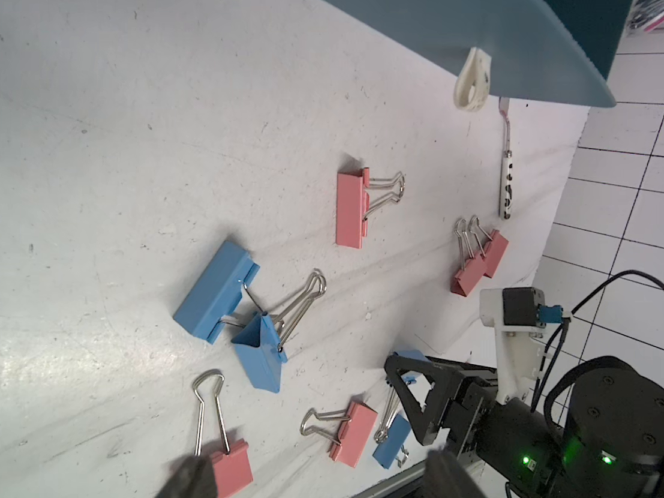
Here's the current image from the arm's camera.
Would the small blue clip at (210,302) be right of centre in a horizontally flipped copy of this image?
Yes.
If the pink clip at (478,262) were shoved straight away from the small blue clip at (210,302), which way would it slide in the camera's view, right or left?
Right.
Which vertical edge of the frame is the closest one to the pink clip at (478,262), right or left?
Right.
